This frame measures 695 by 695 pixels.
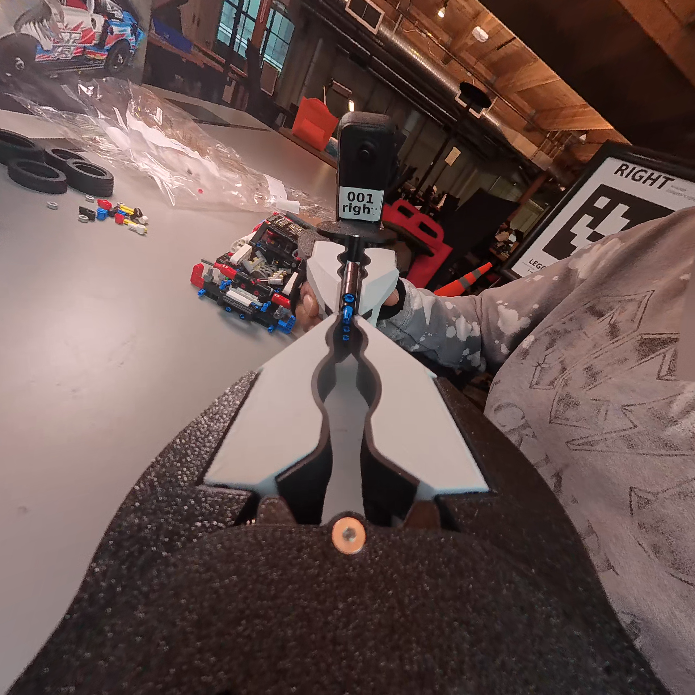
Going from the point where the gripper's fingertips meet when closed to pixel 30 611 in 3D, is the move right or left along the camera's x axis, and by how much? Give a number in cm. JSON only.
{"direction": "left", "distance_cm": 12.7}

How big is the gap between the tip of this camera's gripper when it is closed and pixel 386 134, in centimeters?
16.7

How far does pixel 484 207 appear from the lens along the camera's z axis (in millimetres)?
1296

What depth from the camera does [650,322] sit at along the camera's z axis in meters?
0.24

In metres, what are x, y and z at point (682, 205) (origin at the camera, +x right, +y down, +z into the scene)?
(0.579, -0.246, 0.504)

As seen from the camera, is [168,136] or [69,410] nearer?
[69,410]

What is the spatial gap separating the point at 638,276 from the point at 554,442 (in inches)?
6.93

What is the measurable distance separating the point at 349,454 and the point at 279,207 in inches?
17.45

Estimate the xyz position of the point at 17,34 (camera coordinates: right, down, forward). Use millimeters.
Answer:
(-403, -383, 357)

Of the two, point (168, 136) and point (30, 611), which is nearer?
point (30, 611)

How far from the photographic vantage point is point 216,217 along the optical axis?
475mm

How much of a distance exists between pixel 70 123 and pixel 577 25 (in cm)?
468.5

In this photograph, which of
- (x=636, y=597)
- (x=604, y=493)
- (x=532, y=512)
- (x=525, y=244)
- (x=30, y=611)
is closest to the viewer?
(x=532, y=512)

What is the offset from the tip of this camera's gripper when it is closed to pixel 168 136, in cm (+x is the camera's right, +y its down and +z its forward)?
(-30.8, -34.9, 35.0)

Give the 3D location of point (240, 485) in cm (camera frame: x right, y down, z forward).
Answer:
(-2.3, 3.0, 6.4)

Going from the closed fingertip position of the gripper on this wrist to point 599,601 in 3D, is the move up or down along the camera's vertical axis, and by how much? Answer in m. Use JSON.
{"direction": "down", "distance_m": 0.056}

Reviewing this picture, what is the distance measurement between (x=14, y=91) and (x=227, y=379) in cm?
51.4

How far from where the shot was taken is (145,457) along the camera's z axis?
6.95 inches

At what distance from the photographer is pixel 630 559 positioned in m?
0.18

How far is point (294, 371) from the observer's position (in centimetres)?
9.7

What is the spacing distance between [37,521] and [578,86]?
525.7cm

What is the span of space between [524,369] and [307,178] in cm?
97.1

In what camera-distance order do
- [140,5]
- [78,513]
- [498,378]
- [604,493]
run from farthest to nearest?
[140,5] > [498,378] > [604,493] > [78,513]

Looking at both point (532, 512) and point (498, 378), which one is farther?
point (498, 378)

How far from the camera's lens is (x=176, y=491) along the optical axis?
0.06m

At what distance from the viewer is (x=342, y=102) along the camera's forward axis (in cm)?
403.0

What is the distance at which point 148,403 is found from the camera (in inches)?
7.89
